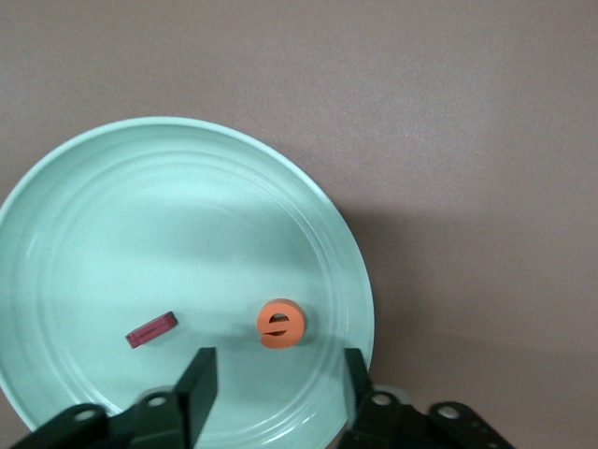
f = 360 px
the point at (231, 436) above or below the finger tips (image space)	below
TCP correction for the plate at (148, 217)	7.2 cm to the left, then 6.5 cm up
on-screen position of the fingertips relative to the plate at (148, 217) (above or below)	below
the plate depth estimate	19.3 cm
